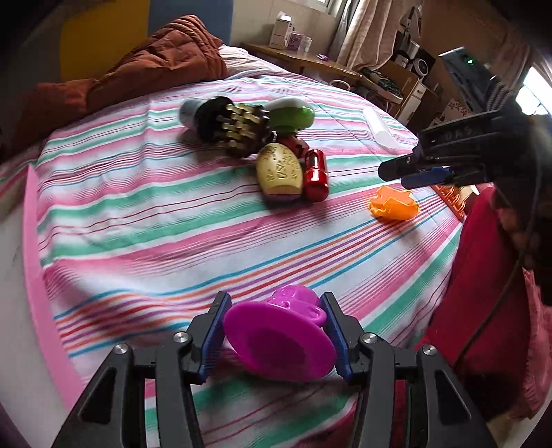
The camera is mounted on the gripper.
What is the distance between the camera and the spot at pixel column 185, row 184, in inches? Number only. 7.1
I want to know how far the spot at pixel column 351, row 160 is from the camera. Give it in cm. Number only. 27.3
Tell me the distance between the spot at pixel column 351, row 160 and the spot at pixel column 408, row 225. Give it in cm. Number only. 12.3
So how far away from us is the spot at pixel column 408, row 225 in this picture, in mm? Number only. 221
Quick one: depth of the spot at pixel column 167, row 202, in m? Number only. 0.163
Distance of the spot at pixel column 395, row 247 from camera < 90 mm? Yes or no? no
